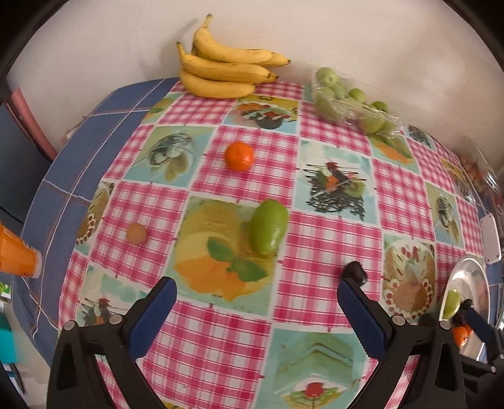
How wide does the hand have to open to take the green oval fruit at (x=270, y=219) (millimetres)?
34 mm wide.

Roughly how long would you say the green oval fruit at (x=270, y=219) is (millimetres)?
It's 54 mm long.

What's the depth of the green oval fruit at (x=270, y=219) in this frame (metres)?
0.18 m.

